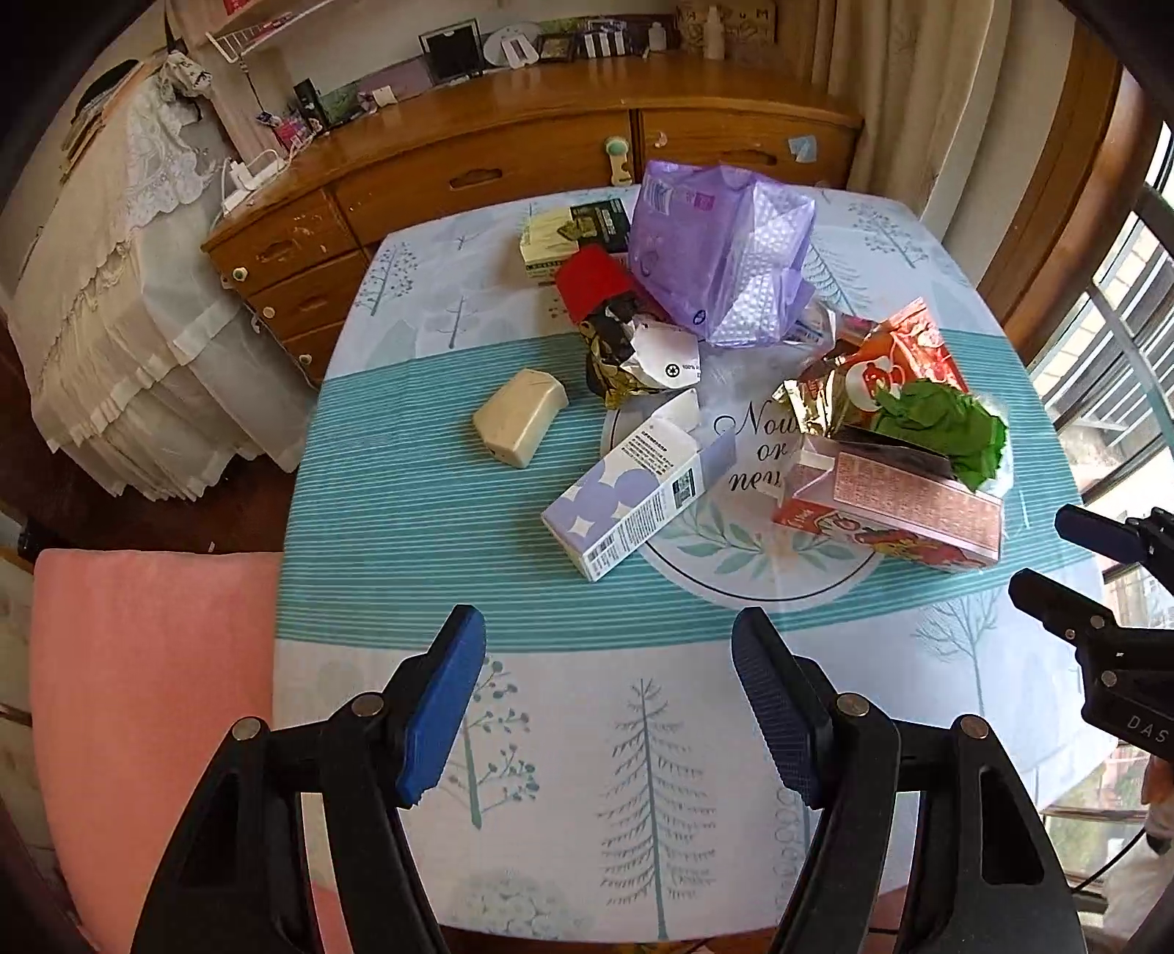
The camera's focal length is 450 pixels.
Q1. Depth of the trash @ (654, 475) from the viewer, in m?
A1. 0.254 metres

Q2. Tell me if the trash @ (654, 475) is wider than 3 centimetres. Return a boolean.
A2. true

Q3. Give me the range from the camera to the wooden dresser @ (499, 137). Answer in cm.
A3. 50.1 centimetres

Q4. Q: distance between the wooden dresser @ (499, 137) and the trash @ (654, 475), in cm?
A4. 61.3 centimetres

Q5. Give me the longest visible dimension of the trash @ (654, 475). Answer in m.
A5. 0.101 metres

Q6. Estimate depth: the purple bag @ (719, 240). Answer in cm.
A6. 22.0 centimetres

